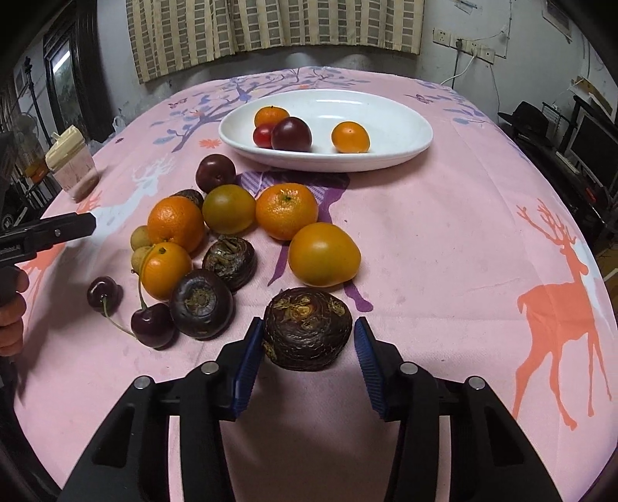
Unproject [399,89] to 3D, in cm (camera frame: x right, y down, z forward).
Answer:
(21.6, -42.0, 43.2)

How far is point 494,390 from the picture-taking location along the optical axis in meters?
0.091

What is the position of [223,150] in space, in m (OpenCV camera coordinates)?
(-0.108, -0.141, 0.258)

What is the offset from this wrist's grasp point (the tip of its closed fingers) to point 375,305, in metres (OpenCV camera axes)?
(0.036, -0.012, 0.004)

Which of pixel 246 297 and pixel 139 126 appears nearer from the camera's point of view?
pixel 246 297

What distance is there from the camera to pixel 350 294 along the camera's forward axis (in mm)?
139

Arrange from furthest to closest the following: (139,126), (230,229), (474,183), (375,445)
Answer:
(139,126) → (474,183) → (230,229) → (375,445)

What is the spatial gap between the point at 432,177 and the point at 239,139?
0.221 metres

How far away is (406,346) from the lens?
0.381 feet

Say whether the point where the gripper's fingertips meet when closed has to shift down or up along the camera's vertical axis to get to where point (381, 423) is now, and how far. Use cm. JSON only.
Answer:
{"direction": "down", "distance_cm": 4.2}

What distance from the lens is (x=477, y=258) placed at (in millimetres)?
146

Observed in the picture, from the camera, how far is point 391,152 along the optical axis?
0.172 metres

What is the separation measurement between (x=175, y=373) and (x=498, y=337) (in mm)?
197

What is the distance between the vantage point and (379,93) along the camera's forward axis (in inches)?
15.82

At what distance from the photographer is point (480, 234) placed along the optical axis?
0.160 metres

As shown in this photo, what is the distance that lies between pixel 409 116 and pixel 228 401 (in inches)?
13.82

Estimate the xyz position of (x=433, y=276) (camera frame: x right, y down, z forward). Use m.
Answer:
(0.081, 0.009, 0.141)

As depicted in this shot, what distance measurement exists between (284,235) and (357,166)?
8.7 cm

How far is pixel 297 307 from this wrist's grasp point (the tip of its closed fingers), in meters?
0.023

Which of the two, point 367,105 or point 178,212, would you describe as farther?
point 367,105

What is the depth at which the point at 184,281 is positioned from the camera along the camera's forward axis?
0.389 feet

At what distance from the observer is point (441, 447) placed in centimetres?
8.0

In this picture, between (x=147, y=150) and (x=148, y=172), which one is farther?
(x=147, y=150)

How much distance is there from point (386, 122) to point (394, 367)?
31.3 centimetres

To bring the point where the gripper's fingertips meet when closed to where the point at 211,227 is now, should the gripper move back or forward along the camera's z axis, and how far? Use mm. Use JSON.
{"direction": "forward", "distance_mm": 32}

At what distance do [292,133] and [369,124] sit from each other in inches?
5.68

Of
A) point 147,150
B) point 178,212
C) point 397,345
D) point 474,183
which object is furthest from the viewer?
point 147,150
